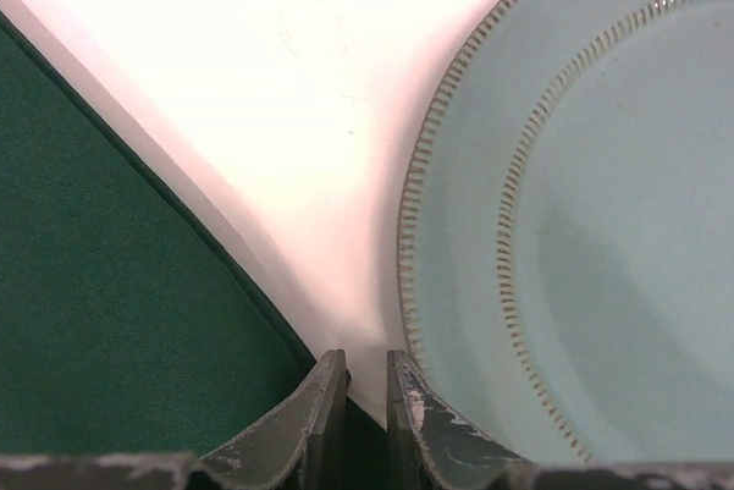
If you guide a person facing the camera toward the plate at (639, 245) by clock directions, with 12 straight ahead, is it closer to 3 o'clock or 9 o'clock?

9 o'clock

If you stood in front of the camera, facing it, which way, right or left, would you turn your head to look straight at the plate at (639, 245)?

left

Pulling the green cloth at (64, 329) to centre it in the picture: is the leading edge its left or right side?

right

